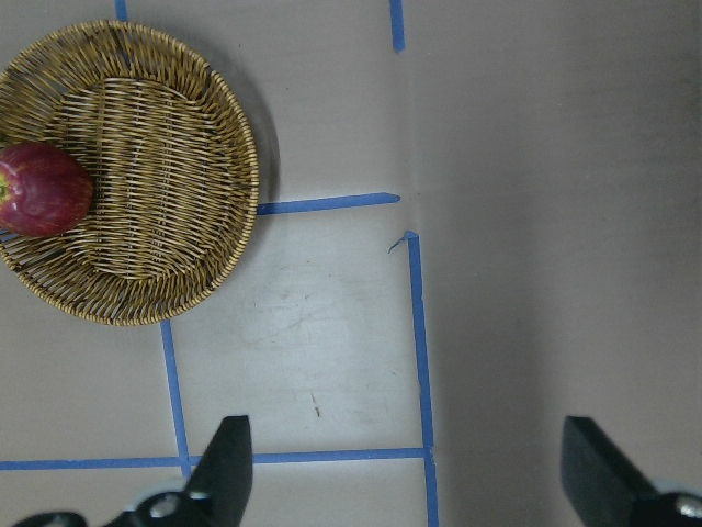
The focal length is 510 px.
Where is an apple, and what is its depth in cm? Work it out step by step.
Pixel: (47, 189)
Edges: (47, 143), (47, 235)
Size in pixels = 235 - 143 = 92 px
Physical size ≈ 7.4 cm
Depth = focal length × physical size / size in pixels = 510 × 7.4 / 92 = 41.0 cm
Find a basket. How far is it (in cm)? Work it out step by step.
Pixel: (115, 92)
Edges: (129, 23), (129, 324)
Size in pixels = 324 - 23 = 301 px
Physical size ≈ 24.5 cm
Depth = focal length × physical size / size in pixels = 510 × 24.5 / 301 = 41.5 cm
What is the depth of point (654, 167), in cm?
41.8
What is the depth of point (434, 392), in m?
0.461
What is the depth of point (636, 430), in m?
0.449
